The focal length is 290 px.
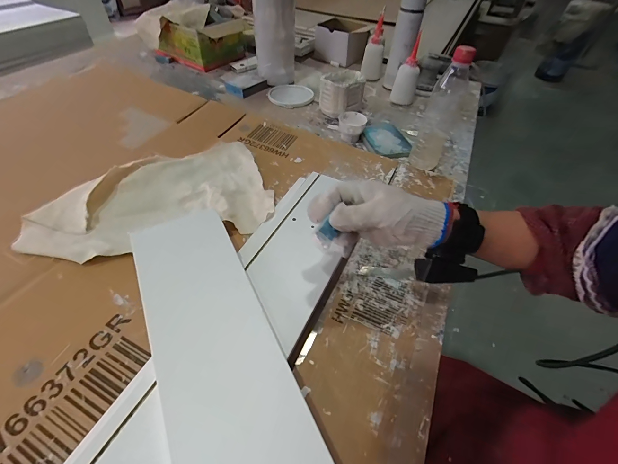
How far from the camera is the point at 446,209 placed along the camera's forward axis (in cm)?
33.3

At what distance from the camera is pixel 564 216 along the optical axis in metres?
0.308

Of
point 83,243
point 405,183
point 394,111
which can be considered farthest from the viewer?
point 394,111

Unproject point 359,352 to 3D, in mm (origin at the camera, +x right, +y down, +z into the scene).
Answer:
(62, 148, 359)

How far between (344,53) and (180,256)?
0.923 meters

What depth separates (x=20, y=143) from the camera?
54.5 cm

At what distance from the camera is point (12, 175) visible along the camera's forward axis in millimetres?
538

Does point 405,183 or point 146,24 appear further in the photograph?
point 146,24

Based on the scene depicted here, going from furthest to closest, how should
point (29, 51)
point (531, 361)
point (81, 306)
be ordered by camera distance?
point (29, 51)
point (531, 361)
point (81, 306)

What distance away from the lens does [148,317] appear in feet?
1.065

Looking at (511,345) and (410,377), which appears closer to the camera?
(410,377)

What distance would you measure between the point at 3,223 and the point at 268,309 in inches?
21.58

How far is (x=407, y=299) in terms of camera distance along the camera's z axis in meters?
0.410

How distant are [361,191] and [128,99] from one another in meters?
0.664

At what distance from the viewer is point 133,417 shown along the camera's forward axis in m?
0.275

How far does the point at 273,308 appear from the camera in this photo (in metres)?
0.348

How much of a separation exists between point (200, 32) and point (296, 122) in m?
0.403

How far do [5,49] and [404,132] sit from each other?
1748 mm

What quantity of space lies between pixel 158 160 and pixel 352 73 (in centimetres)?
52.2

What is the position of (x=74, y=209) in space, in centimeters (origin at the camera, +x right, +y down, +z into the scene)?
(-37.5, -3.7, 46.8)

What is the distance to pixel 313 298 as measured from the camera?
1.200 feet

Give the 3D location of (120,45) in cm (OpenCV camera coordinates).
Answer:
(-63.1, -62.5, 98.3)

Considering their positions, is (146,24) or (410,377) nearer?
(410,377)
